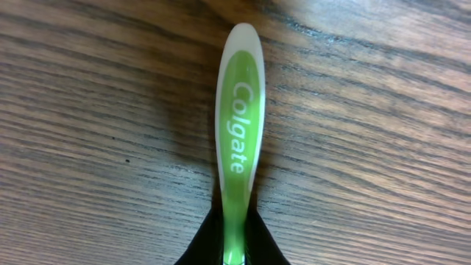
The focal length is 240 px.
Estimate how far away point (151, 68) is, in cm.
6.8
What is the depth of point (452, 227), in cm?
9.4
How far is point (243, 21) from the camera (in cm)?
6.1
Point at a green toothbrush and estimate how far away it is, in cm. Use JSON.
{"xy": [241, 79], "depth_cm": 6.3}
